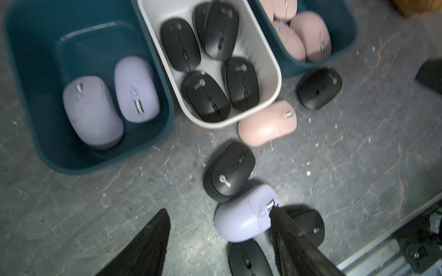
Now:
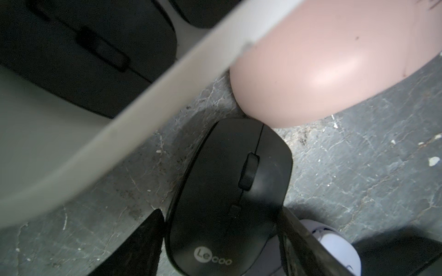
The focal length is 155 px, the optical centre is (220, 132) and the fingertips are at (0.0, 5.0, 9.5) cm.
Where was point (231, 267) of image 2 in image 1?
[229, 186]
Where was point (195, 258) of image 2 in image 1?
[219, 179]
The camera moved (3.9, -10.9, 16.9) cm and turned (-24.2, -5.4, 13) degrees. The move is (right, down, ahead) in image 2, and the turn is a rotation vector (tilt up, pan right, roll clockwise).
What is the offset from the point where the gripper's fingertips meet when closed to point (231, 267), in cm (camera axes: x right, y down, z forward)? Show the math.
Same point in image 1: (229, 186)
Lens distortion: small
Corrected for the turn = (229, 186) rotated by (24.2, 5.4, -13) degrees = (247, 114)
Parallax in y = 114 - 267 = -153 px
Pixels from centre = 114 - 132 = -18 px
Depth = (focal length × move down - pixels from centre × move ahead) / parallax = (155 × (-10.9) - (-18) × 16.9) / (-153) = (-1689.5 - (-304.2)) / (-153) = -1385.3 / (-153) = 9.1 cm
Right of the camera ≈ 0.6 cm
Down from the camera ≈ 7.4 cm
Offset = (right, down, depth) - fingertips = (0.6, 7.4, 9.1) - (0.0, 5.0, 9.5) = (0.6, 2.4, -0.4) cm
Would closing now pinch that exact spot? no
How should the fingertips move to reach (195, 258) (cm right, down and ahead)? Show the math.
Same point in image 1: (219, 179)
Lens distortion: small
Corrected for the turn = (219, 179) rotated by (24.2, 5.4, -13) degrees = (236, 110)
Parallax in y = 110 - 258 = -148 px
Pixels from centre = 110 - 132 = -22 px
Depth = (focal length × move down - pixels from centre × move ahead) / parallax = (155 × (-10.9) - (-22) × 16.9) / (-148) = (-1689.5 - (-371.8)) / (-148) = -1317.7 / (-148) = 8.9 cm
Right of the camera ≈ -1.5 cm
Down from the camera ≈ 6.8 cm
Offset = (right, down, depth) - fingertips = (-1.5, 6.8, 8.9) - (0.0, 5.0, 9.5) = (-1.5, 1.8, -0.6) cm
Would closing now pinch that exact spot? maybe
